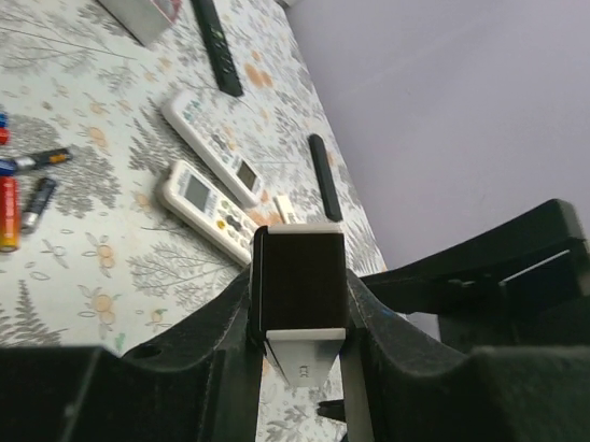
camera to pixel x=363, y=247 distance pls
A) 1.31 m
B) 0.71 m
B)
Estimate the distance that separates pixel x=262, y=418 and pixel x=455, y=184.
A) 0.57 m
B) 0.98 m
A)
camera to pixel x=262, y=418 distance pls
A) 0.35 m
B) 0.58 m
A)
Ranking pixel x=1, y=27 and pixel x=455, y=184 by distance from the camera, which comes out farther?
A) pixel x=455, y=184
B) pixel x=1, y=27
A)
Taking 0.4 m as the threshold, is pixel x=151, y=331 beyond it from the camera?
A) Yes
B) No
B)
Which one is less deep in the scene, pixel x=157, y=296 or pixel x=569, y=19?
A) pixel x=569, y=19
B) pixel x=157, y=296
B)
